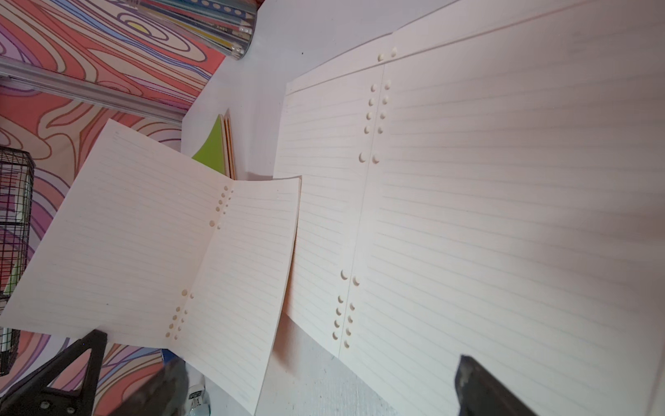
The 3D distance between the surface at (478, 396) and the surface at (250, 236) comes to 29 centimeters.
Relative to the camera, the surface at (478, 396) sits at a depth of 8 centimeters.
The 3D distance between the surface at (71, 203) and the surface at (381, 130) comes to 32 centimeters.
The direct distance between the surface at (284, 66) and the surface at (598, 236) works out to 33 centimeters.
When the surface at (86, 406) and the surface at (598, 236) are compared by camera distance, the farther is the surface at (86, 406).
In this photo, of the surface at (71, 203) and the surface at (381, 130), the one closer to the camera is the surface at (381, 130).
